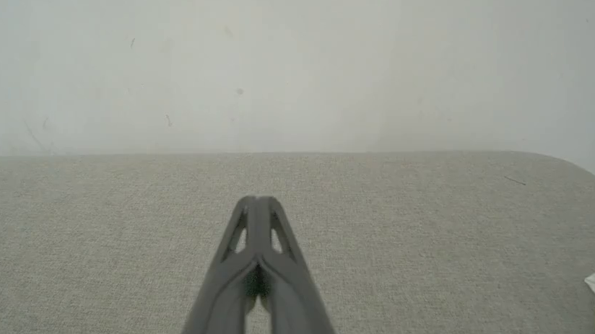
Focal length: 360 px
depth of the surface at (5, 305): 23.6 cm
foreground pick, the surface at (554, 66) vs the surface at (468, 174): The surface at (468, 174)
measured depth of the surface at (336, 262): 28.3 cm
range to the surface at (422, 185): 39.0 cm
